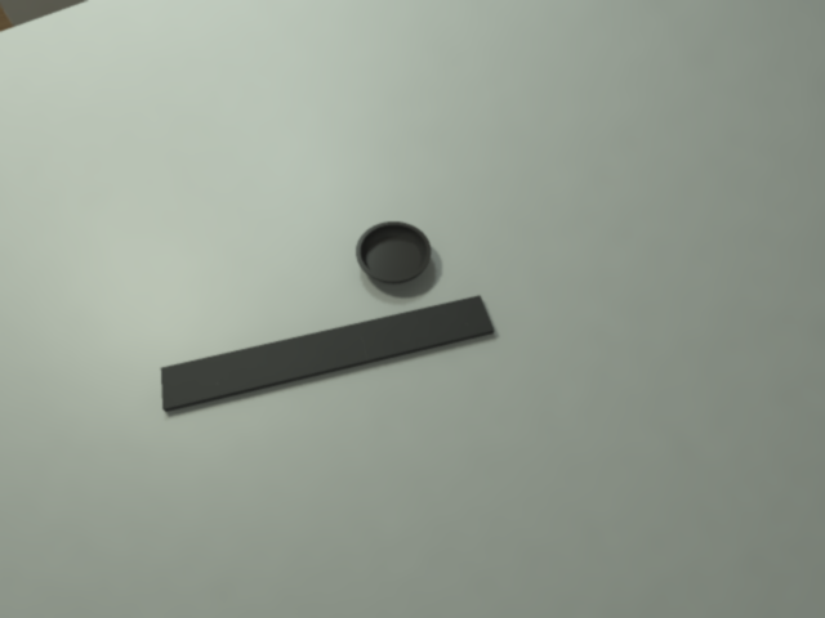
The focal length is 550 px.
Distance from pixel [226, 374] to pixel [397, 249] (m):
0.139
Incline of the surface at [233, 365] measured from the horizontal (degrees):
0
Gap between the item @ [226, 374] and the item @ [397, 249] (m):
0.021
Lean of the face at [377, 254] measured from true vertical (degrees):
90
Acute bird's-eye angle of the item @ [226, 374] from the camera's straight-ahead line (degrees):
73
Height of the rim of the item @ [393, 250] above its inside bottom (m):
0.008
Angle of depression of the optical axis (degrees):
58
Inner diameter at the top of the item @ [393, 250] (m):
0.045
